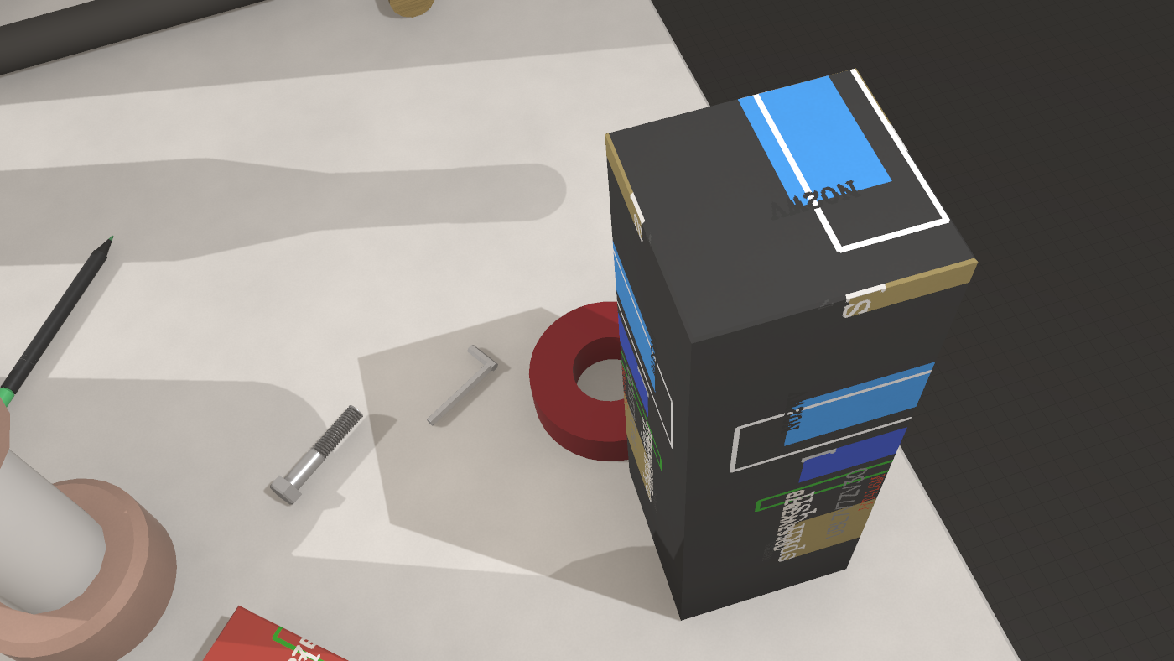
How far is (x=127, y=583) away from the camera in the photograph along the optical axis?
15.24 inches

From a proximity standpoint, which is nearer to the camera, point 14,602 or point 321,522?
point 14,602

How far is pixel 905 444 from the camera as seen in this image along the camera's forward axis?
3.761 ft

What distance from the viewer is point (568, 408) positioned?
432mm

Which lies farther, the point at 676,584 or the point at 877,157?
the point at 676,584

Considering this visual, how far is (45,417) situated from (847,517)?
0.356 metres

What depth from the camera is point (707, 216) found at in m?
0.245

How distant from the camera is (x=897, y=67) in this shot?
1.460 m

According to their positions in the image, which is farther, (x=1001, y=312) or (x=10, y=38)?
(x=1001, y=312)

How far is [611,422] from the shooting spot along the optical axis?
0.427 m

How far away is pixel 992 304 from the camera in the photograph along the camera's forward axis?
1237 mm

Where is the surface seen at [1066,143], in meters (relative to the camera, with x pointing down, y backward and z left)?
(-0.249, -1.365, -0.637)

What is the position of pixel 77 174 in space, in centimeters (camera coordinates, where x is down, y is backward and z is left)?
(-8.4, -54.9, 27.3)

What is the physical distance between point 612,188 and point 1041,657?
93.4cm

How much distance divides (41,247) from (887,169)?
445 millimetres

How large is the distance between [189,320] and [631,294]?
0.285 m

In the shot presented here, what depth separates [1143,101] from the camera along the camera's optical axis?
1396mm
